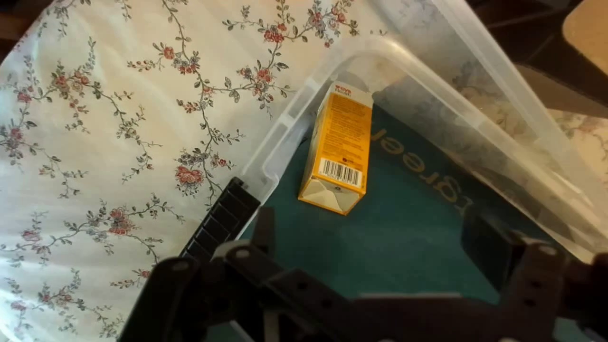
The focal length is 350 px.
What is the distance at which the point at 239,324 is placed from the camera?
114 mm

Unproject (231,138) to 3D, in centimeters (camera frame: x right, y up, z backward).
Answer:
(-10.4, 4.7, -47.8)

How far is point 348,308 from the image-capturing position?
0.271ft

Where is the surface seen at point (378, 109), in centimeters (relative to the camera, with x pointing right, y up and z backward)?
(8.8, 7.9, -42.8)

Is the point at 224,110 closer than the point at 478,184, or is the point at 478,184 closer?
the point at 478,184

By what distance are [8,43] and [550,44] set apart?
1.973 ft

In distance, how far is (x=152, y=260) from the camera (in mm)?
526

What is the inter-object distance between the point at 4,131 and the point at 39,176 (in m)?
0.072

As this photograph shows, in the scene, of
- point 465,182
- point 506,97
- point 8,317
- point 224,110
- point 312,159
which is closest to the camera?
point 506,97

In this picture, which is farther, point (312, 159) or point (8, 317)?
point (8, 317)

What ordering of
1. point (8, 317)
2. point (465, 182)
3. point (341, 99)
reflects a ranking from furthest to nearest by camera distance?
point (8, 317) > point (465, 182) > point (341, 99)

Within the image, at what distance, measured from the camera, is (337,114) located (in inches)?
13.29

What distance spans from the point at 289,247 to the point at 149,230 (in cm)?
31.2

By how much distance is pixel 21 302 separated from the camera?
530 mm

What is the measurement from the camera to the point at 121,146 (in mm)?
472

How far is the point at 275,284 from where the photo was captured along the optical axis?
0.302 ft

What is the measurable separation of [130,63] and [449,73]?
404mm

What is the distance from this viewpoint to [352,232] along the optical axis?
12.36 inches

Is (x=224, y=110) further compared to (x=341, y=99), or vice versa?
(x=224, y=110)

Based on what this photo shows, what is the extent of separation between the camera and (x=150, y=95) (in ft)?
1.493

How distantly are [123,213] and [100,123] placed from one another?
0.129m

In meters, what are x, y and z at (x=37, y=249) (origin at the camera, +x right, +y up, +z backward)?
(-0.391, -0.112, -0.508)

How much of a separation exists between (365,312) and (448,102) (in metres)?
0.195
